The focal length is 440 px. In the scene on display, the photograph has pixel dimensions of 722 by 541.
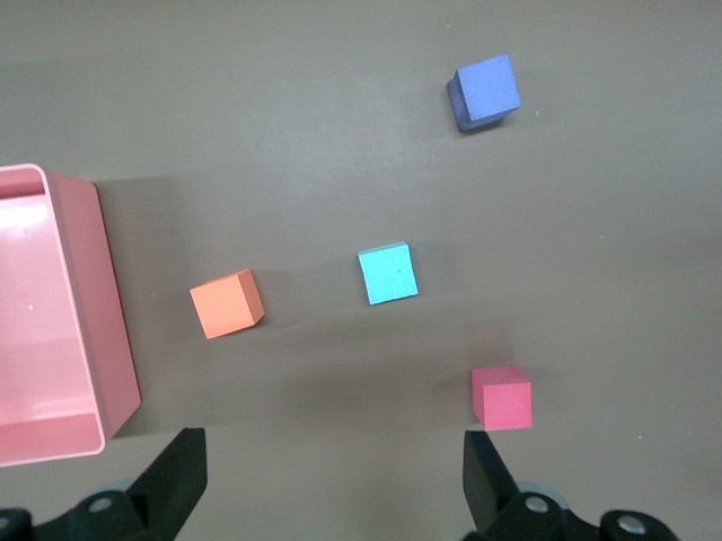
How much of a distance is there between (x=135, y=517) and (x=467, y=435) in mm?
102

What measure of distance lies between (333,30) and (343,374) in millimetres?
433

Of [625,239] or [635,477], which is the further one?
[635,477]

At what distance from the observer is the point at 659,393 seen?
592mm

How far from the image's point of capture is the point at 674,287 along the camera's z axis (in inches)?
22.56

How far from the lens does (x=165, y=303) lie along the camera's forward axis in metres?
0.568

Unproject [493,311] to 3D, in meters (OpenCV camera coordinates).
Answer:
(0.169, 0.047, 0.574)

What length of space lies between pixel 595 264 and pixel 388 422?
0.344 m

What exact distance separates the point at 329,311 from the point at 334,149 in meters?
0.206

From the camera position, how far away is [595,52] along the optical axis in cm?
53.3

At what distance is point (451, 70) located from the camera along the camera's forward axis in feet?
1.750

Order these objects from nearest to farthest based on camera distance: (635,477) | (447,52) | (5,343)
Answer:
1. (447,52)
2. (5,343)
3. (635,477)

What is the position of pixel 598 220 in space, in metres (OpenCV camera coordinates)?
(0.301, -0.071, 0.560)

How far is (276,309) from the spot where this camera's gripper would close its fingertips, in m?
0.420

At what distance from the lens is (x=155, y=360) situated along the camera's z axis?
57.8cm

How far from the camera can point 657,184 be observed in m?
0.555

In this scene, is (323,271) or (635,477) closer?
(323,271)

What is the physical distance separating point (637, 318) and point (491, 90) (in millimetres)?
358

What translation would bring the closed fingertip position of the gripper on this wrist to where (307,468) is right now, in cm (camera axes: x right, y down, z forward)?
(-6.9, 20.4, 43.6)

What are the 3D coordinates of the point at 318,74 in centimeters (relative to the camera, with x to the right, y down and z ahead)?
(-5.6, -24.6, 53.2)

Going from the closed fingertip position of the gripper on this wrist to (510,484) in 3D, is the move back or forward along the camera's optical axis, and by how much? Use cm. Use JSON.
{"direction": "back", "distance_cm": 4.9}

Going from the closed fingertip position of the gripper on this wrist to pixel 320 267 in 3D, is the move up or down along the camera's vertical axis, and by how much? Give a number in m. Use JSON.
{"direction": "up", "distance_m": 0.072}

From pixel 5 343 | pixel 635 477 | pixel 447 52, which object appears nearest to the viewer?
pixel 447 52

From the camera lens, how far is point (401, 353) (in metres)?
0.581

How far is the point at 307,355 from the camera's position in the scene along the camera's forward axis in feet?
1.901

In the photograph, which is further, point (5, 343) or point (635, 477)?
point (635, 477)

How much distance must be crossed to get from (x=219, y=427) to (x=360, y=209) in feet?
1.150
